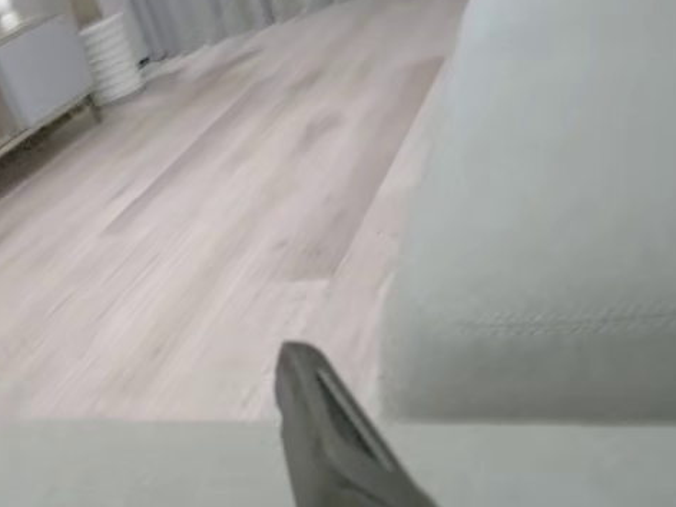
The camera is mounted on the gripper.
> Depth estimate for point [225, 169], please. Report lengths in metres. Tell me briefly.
About 1.91 m.
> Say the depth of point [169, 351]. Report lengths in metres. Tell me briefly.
I'd estimate 1.16 m.
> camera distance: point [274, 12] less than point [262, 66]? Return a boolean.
False
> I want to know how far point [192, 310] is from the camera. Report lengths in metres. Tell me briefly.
Roughly 1.27 m from the viewpoint.
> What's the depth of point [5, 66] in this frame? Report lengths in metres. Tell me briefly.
Depth: 2.41 m.
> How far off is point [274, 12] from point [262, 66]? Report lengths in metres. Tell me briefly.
Estimated: 0.95 m.
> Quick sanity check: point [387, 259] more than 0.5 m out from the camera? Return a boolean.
True
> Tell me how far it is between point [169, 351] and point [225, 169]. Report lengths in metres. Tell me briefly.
Estimated: 0.85 m.
